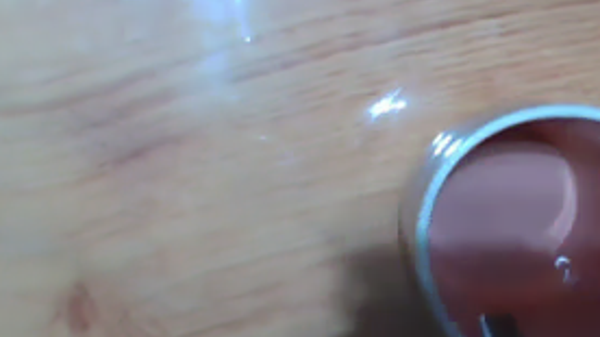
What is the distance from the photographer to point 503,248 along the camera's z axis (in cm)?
36.4

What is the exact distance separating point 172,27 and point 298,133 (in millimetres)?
59

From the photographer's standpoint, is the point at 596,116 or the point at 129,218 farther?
the point at 129,218

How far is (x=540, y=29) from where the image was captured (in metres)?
0.360

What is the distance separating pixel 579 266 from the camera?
352mm

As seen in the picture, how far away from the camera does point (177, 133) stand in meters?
0.362

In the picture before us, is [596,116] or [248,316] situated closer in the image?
[596,116]

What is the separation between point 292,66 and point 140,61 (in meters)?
0.054

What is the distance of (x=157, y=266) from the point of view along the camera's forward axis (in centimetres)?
36.8

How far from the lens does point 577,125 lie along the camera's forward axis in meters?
0.287

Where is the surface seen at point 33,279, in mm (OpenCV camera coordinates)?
(-94, 39, 367)

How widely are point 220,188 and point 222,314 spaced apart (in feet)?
0.152

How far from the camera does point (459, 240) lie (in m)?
0.364

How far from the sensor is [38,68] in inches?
14.12

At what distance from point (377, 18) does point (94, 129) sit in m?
0.109

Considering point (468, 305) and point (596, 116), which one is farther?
point (468, 305)

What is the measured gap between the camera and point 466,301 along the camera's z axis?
0.364 metres

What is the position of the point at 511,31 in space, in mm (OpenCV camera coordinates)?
(79, -51, 360)

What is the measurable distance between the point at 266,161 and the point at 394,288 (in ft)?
0.222

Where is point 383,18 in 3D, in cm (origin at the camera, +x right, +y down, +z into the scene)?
(3.1, -5.5, 35.9)

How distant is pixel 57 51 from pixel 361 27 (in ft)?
0.355
